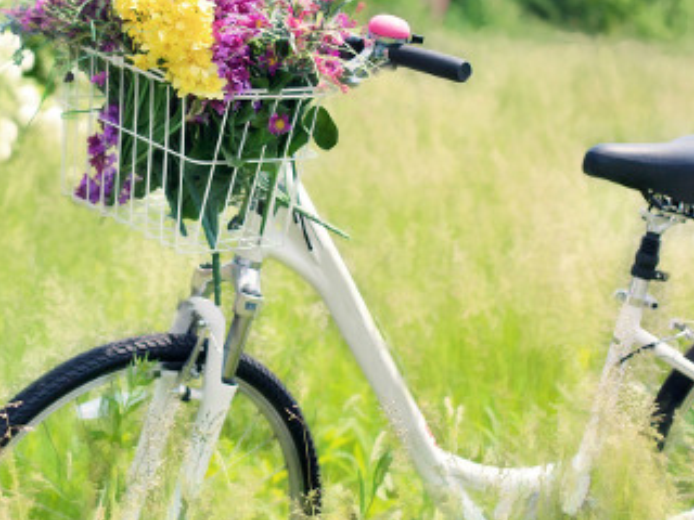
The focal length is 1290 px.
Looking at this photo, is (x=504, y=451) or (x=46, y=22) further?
(x=504, y=451)

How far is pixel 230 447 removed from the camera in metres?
2.68

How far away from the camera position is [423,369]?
3.71 meters

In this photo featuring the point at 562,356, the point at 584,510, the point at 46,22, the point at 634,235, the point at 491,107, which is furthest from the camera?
the point at 491,107

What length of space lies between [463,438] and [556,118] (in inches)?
180

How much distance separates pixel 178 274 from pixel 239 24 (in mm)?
1608

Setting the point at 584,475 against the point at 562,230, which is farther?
the point at 562,230

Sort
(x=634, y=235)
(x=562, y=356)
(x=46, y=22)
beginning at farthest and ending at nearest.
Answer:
(x=634, y=235), (x=562, y=356), (x=46, y=22)

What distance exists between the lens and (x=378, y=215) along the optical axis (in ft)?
14.8

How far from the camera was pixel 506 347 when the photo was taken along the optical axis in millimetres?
3772

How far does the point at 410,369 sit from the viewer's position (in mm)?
3668

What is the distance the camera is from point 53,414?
2193mm

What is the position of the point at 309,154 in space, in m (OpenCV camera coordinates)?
(-0.06, -0.17, 2.09)

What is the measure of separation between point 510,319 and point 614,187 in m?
2.39

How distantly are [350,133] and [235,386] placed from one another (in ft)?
13.5

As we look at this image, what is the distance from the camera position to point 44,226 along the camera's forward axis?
13.6 ft

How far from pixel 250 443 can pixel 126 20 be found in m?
1.08

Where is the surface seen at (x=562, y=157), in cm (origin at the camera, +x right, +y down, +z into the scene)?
(97, -47, 603)

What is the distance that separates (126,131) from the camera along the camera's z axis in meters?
1.95

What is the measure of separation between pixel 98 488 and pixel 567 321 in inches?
64.1

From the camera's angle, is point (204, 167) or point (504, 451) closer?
point (204, 167)

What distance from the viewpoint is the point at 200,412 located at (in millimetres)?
2240

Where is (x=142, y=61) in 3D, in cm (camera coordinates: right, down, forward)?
(-30, -29, 188)
